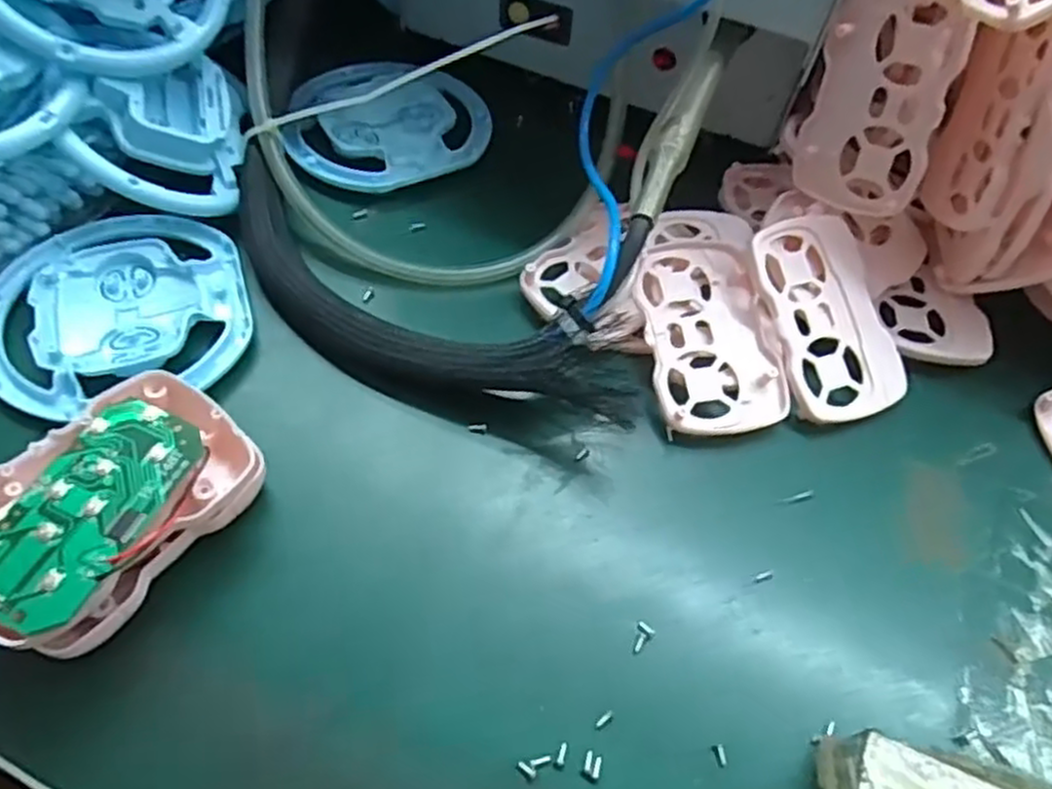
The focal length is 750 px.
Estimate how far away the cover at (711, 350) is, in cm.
32.1
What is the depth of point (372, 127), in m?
0.38
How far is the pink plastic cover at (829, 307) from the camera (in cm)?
32.2
